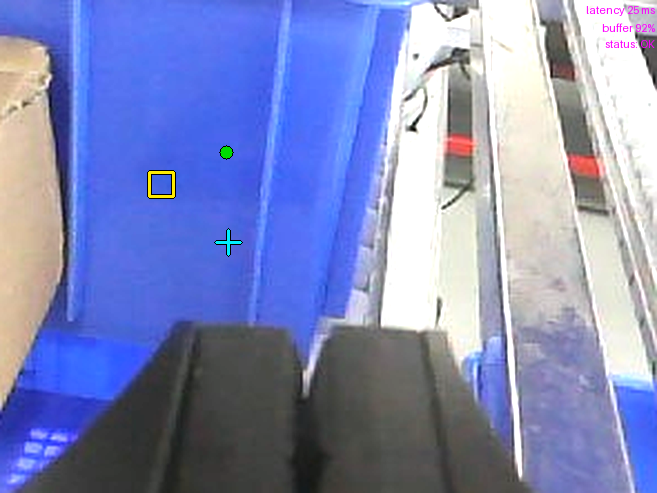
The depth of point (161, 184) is 366 millimeters.
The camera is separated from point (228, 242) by 376 millimeters.
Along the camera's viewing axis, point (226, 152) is 357 millimeters out.
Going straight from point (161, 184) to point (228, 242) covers 31 millimeters.
